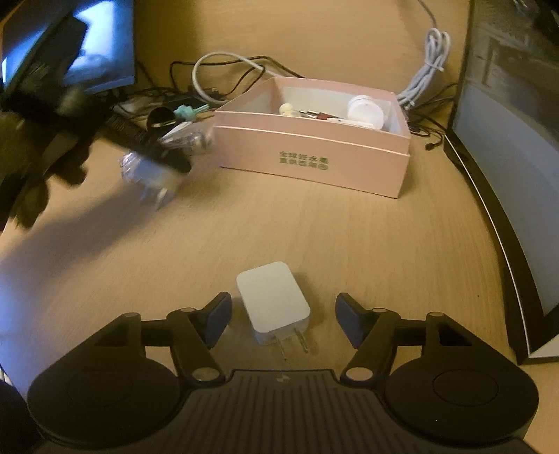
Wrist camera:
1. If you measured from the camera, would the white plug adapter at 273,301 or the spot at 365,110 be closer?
the white plug adapter
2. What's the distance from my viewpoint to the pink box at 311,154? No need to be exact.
~0.24 m
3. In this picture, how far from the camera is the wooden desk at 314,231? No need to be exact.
~0.21 m
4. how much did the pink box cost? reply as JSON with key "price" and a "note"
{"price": null, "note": "can't tell the price from the photo"}
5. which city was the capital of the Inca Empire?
Cusco was the capital of the Inca Empire.
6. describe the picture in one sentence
A wrist camera view of a wooden table with a small white object between dark gripper fingers, an open pink box with white items in it behind, cables at the back and another dark robot arm on the left.
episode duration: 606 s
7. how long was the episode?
The episode lasted 606 seconds.
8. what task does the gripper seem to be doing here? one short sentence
It seems to be picking up a small white plug-like object from the table, perhaps to put it in the box.
